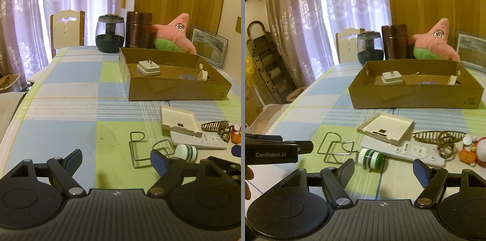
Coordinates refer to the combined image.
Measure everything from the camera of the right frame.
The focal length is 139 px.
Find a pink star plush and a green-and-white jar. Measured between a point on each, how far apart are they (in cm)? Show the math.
Pink star plush: pixel (433, 42), depth: about 44.5 cm
Green-and-white jar: pixel (371, 159), depth: about 20.9 cm
Offset in the image plane: about 44.0 cm
Depth offset = 44.5 - 20.9 = 23.6 cm
Total distance = sqrt(offset in the image plane^2 + depth offset^2) = sqrt(44.0^2 + 23.6^2) = 49.9 cm
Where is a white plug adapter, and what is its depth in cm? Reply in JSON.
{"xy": [392, 79], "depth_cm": 41.0}
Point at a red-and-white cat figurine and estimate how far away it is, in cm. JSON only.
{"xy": [479, 151], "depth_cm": 18.2}
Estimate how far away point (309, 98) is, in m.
0.440
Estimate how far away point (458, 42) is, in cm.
48.2
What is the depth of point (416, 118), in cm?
30.6
